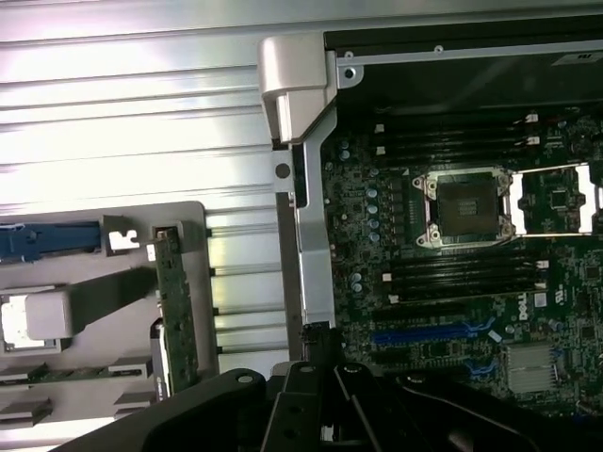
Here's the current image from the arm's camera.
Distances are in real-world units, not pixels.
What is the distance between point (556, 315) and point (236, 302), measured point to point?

The distance from point (556, 315) to point (236, 302) is 0.315 m.

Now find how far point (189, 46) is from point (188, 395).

The distance from point (188, 395) to point (189, 46) is 0.360 m.

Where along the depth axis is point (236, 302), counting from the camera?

The camera sees point (236, 302) at a depth of 0.372 m.

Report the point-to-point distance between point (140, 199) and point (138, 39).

The straight-line distance between point (140, 199) and point (138, 39) is 0.158 m.

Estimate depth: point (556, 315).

Point (556, 315) is at a depth of 0.359 m.

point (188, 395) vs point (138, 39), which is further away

Of point (188, 395) and point (138, 39), the more distant from the viewpoint is point (138, 39).

